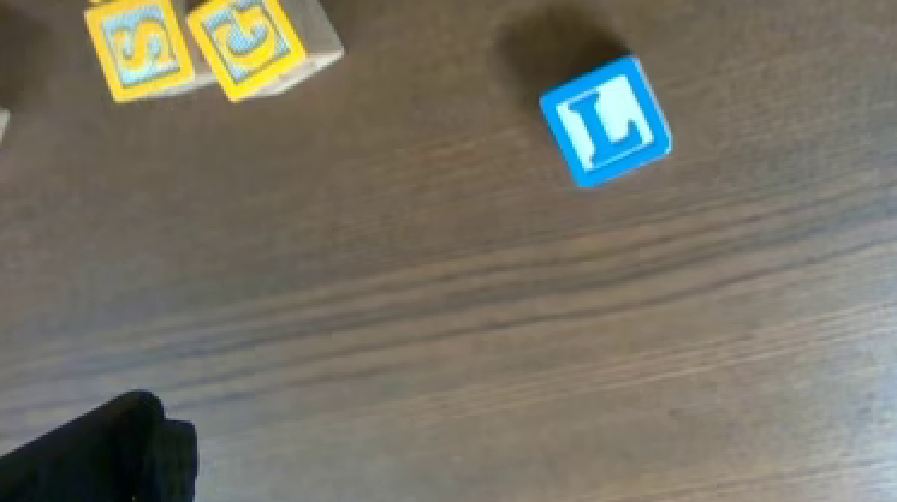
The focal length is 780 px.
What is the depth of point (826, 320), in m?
0.260
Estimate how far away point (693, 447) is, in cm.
27.3
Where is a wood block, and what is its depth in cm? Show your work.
Location: (260, 27)
Endpoints: (209, 66), (318, 4)
Size in the image = √((318 - 209)² + (66 - 4)²) = 125 px
True size ≈ 3.9 cm
Distance = focal length × true size / size in the image = 780 × 3.9 / 125 = 24.3 cm
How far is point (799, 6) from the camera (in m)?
0.245
